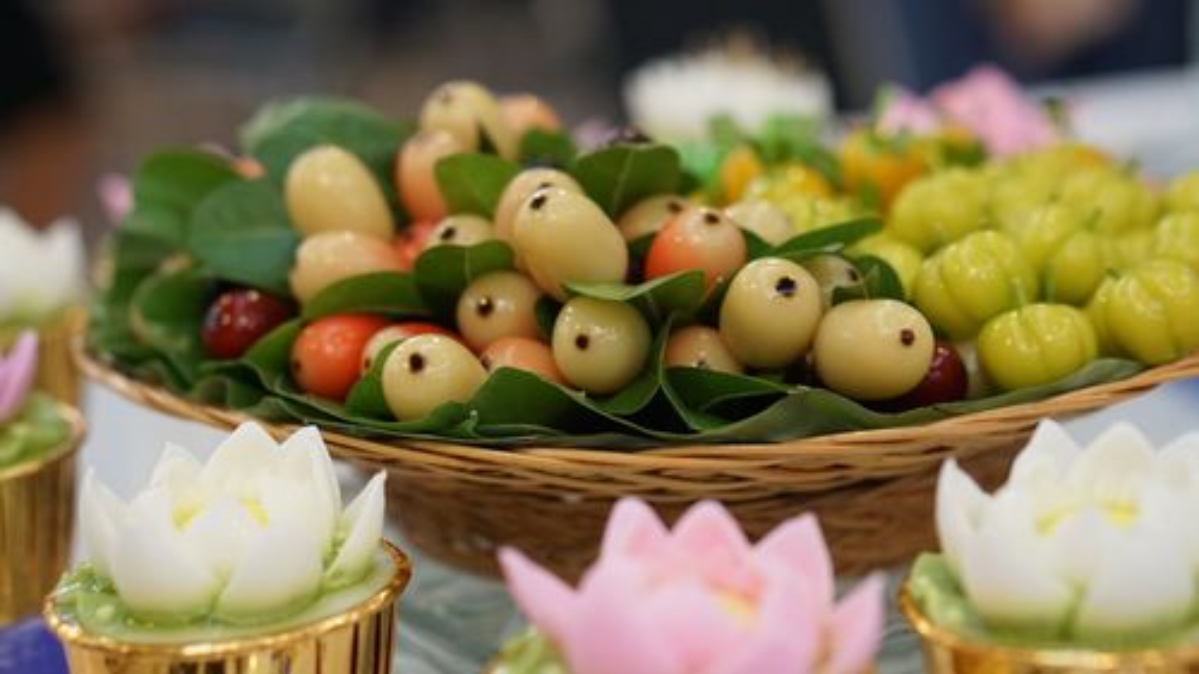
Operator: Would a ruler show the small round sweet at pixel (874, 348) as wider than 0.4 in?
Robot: Yes.
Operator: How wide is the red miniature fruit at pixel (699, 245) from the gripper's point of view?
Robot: My estimate is 0.8 in.
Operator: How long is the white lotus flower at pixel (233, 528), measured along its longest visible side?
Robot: Best guess, 2.1 in.
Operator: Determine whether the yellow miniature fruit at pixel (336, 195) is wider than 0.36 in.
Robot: Yes.
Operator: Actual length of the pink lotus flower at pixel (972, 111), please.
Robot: 1.9 in.
